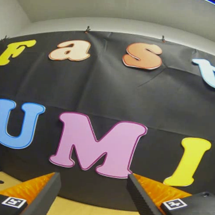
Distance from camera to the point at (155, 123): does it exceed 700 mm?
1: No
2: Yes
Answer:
1
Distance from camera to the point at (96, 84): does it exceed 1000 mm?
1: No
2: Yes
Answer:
1
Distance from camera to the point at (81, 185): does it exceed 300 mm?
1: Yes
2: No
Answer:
1
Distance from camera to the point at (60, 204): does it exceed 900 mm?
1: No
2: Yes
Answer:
1
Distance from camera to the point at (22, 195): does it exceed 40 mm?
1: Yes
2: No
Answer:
1
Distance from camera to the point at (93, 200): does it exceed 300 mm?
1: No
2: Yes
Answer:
2
